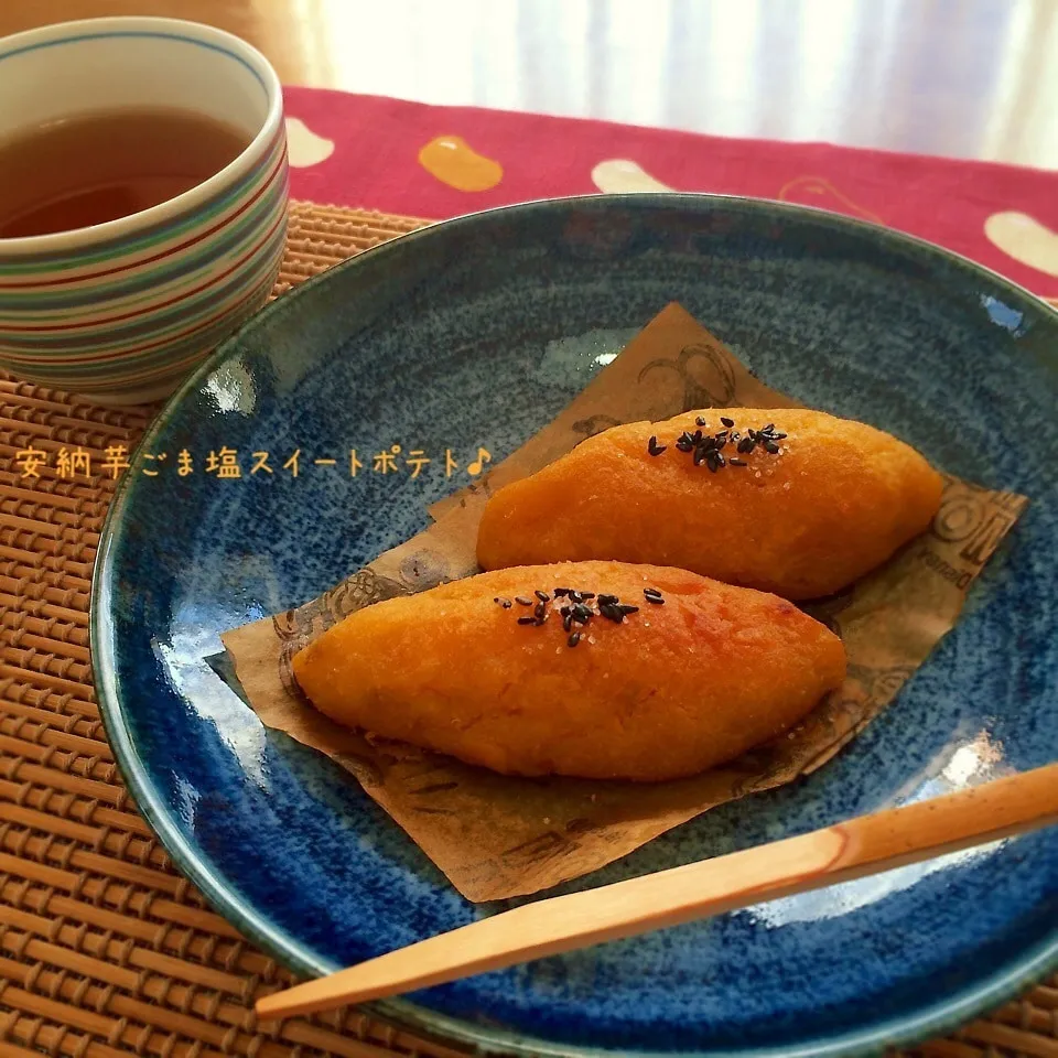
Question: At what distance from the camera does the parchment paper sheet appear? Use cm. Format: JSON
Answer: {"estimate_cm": 24.8}

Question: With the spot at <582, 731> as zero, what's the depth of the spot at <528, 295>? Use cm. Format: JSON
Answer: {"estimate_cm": 5.5}

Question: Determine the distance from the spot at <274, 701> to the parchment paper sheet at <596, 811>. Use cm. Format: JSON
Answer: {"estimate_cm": 5.7}

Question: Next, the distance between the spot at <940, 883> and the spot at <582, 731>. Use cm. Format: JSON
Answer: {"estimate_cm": 6.1}

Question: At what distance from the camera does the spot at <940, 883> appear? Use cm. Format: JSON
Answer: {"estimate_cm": 22.6}

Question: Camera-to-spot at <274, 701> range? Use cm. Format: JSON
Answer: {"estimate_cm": 25.6}

